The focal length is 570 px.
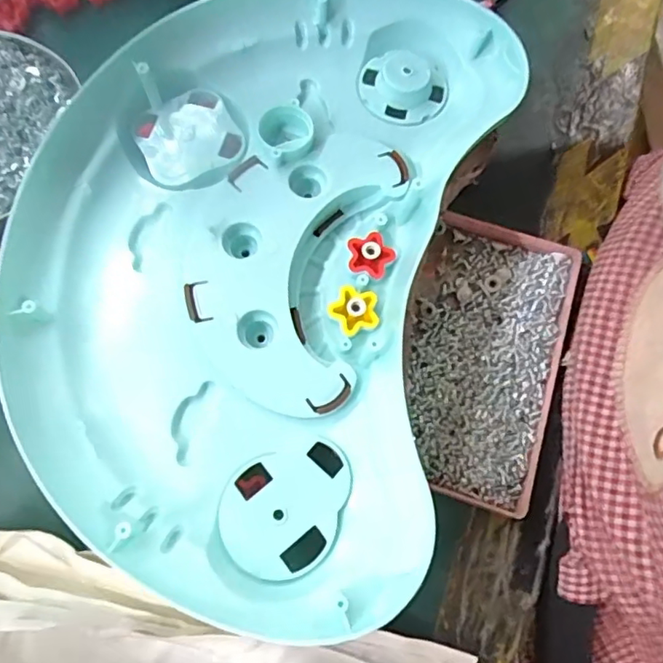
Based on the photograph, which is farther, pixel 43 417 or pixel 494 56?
pixel 494 56

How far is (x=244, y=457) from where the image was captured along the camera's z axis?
0.889ft

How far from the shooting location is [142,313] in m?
0.287

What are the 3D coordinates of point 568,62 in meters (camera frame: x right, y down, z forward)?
(0.173, -0.197, 0.416)

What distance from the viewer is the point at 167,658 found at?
275 mm

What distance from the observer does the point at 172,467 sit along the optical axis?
0.887ft

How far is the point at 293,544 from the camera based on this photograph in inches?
10.23

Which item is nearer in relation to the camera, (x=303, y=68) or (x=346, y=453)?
(x=346, y=453)

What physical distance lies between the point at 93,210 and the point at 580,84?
0.341 meters

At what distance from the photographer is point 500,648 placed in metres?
0.293

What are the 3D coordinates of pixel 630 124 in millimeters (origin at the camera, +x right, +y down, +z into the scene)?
(207, -143, 394)

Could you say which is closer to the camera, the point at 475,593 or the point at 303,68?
the point at 475,593

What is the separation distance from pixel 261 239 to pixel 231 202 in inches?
1.04

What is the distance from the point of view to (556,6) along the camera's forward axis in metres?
0.428

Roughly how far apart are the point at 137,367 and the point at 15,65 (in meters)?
0.194

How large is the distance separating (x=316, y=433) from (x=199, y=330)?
77mm

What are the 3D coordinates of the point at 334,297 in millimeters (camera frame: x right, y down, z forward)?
(1, -19, 311)

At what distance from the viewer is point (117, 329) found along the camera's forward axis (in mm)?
281

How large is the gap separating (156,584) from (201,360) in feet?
0.331

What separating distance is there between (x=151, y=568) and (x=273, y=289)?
0.461 ft

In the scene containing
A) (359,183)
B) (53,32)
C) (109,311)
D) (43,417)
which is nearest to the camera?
(43,417)

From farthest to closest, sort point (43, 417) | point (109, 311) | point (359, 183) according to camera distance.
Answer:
point (359, 183) → point (109, 311) → point (43, 417)

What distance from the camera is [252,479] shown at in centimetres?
26.7
